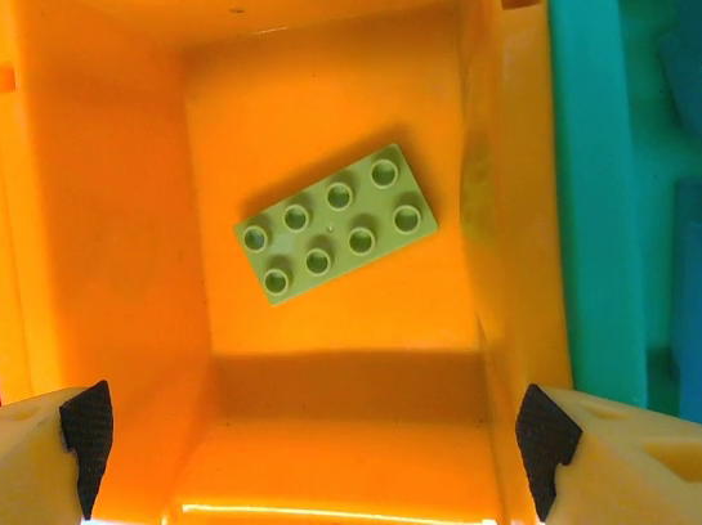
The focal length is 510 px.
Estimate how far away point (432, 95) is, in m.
0.17
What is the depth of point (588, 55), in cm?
8.7
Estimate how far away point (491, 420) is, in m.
0.16
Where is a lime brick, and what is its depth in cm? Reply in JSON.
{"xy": [335, 223], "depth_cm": 17.3}
